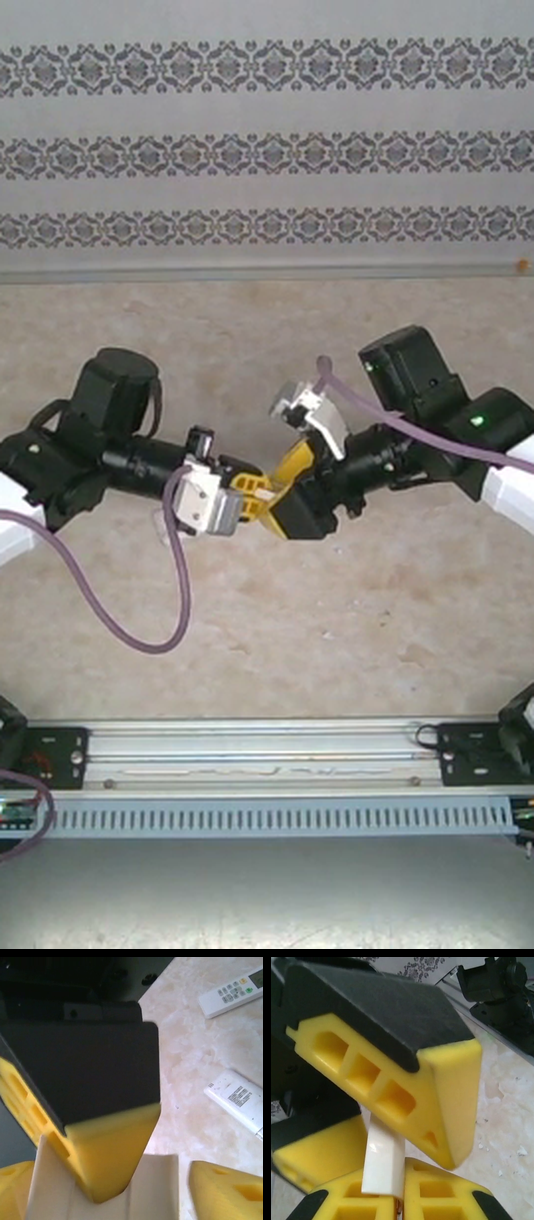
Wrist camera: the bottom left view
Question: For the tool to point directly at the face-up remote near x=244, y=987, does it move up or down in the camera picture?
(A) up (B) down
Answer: (A) up

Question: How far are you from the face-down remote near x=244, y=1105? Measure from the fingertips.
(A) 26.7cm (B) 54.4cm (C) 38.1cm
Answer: (A) 26.7cm

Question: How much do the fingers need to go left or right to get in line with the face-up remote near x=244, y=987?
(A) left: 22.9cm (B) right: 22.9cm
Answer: (B) right: 22.9cm

